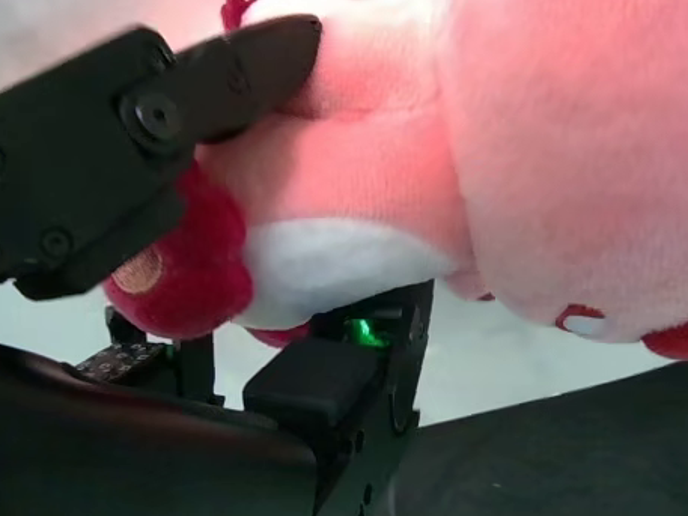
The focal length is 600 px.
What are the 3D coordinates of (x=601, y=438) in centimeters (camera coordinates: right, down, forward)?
(24.2, 17.0, 55.2)

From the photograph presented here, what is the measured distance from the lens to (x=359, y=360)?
108 mm

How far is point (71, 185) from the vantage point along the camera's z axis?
7.2 centimetres

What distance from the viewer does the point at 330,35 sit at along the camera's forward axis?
3.86 inches

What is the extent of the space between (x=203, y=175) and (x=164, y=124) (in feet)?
0.06

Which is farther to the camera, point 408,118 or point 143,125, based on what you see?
point 408,118

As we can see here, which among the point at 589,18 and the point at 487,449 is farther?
the point at 487,449

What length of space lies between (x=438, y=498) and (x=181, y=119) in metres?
0.58

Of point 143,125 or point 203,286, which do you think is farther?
point 203,286

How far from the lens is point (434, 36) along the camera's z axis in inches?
3.76

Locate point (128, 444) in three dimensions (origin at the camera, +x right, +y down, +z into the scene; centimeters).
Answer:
(-2.3, 2.0, 6.2)

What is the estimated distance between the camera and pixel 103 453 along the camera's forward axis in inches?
2.36

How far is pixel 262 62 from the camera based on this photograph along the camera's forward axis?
3.53 inches

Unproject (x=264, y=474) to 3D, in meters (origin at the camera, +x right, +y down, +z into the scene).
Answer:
(-0.011, 0.029, 0.078)

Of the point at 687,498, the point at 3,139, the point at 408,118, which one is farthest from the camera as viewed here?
the point at 687,498

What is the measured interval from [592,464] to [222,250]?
1.811 ft

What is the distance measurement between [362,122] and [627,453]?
0.56 m

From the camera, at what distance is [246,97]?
0.290ft

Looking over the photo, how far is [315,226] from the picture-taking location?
0.10 meters

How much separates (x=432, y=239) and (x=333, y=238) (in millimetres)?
17

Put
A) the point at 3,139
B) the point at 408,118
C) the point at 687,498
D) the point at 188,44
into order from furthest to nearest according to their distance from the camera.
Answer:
the point at 687,498 → the point at 188,44 → the point at 408,118 → the point at 3,139

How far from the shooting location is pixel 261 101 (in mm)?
91

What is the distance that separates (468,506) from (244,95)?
1.877ft
